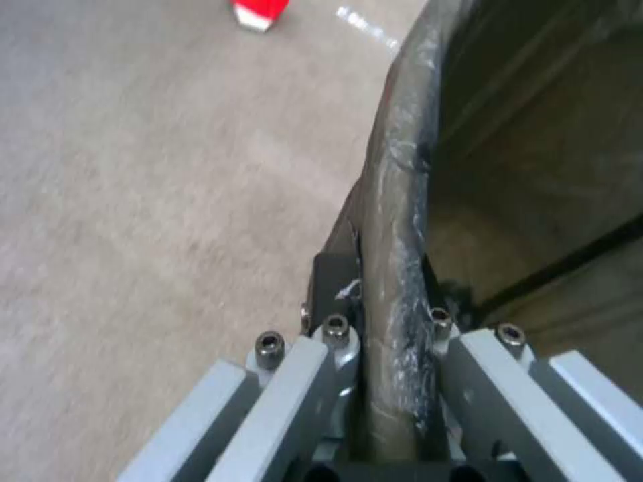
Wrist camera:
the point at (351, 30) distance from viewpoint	72 centimeters.
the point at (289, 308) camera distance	40 centimeters.
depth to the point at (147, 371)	32 centimeters.
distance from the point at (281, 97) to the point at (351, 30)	27 centimeters.
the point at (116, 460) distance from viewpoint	29 centimeters.
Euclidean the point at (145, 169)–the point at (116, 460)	25 centimeters.
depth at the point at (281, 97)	56 centimeters.
